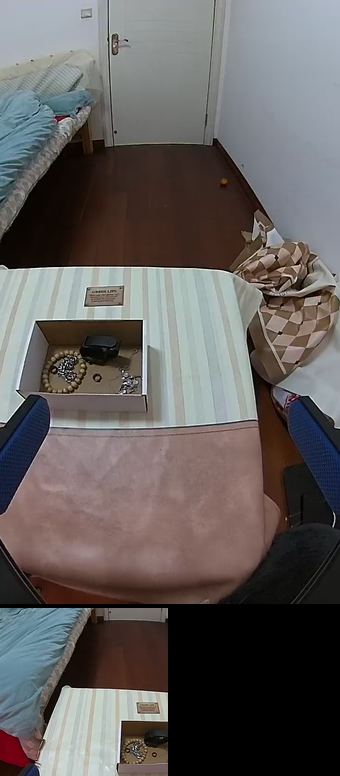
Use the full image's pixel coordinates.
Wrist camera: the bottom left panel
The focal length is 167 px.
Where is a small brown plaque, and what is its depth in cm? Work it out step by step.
Location: (147, 707)
Edge pixels: (136, 707), (158, 707)
Span in the image = 158 - 136 = 22 px
Physical span: about 7.5 cm
Depth = focal length * physical span / span in the image = 167 * 7.5 / 22 = 56.9 cm
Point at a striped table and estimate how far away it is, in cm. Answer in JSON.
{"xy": [83, 727], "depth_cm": 50.3}
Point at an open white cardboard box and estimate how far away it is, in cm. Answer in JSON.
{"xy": [153, 767], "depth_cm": 37.0}
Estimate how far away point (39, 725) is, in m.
0.558
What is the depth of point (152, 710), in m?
0.534
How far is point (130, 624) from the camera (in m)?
2.087
